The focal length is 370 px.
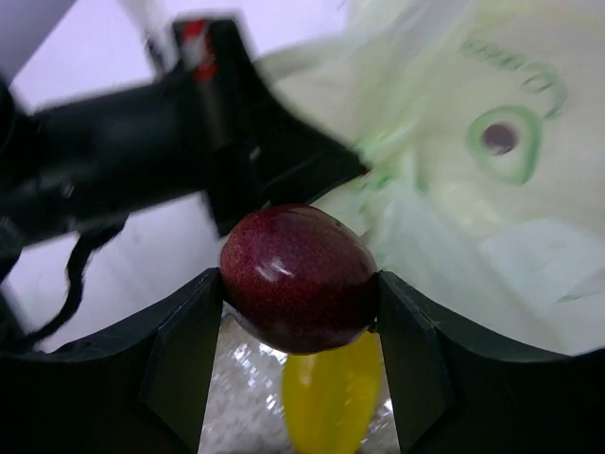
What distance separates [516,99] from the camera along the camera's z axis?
0.842 feet

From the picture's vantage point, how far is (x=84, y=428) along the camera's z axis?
0.059 metres

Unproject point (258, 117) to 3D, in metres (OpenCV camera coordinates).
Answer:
(-0.019, -0.051, 0.175)

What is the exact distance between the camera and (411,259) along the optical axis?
9.91 inches

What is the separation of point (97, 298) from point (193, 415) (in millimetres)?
271

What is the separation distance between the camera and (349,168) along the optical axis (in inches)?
8.48

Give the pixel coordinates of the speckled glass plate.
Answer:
(236, 383)

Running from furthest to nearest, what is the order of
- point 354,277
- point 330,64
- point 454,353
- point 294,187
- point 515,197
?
point 330,64 > point 515,197 > point 294,187 > point 354,277 > point 454,353

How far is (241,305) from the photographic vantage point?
13.2 centimetres

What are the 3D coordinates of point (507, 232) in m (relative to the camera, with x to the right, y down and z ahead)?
(0.136, 0.004, 0.242)

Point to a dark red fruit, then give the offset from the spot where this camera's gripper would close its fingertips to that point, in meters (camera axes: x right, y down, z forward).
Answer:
(298, 270), offset (0.000, -0.006, -0.025)

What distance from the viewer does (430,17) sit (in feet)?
0.939

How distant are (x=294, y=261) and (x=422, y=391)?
0.055 m

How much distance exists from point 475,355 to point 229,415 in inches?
9.72

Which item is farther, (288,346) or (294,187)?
(294,187)

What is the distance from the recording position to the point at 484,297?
0.239 metres

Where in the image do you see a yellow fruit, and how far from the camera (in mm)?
(331,402), 224 mm

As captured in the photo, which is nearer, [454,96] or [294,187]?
[294,187]

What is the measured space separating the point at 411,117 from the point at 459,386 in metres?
0.241

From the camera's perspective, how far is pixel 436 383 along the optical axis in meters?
0.080
